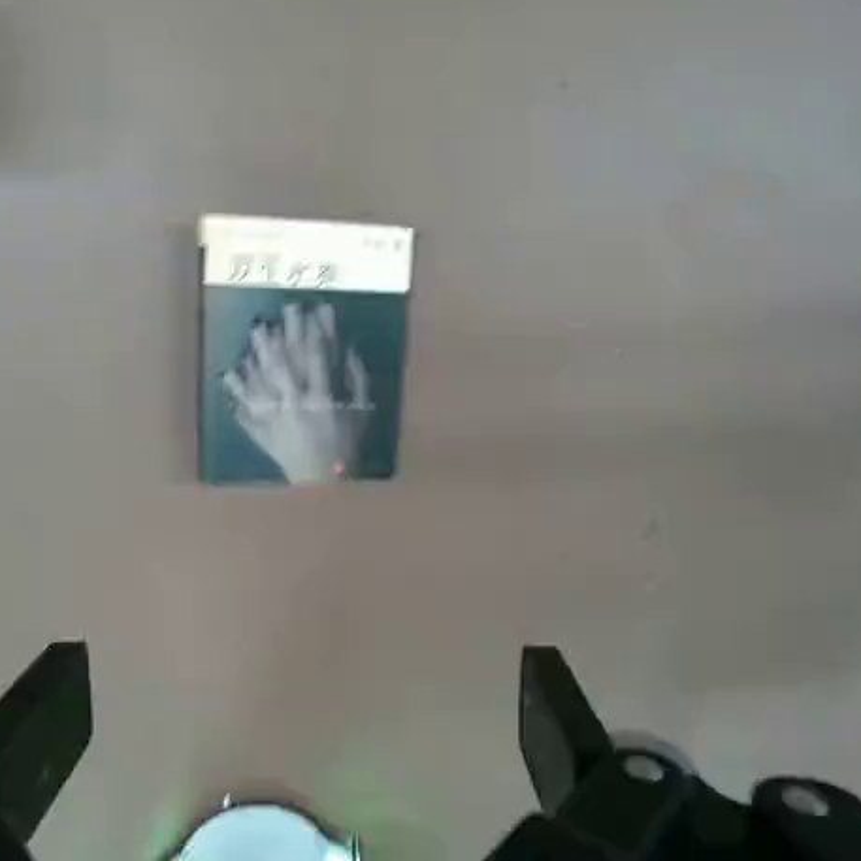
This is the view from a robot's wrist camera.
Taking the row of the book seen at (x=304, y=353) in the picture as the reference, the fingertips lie below it.
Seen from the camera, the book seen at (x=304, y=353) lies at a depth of 58.5 centimetres.
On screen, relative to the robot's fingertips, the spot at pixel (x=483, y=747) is lower.
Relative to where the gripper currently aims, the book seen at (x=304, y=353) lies 3.4 centimetres left and 4.8 centimetres up.
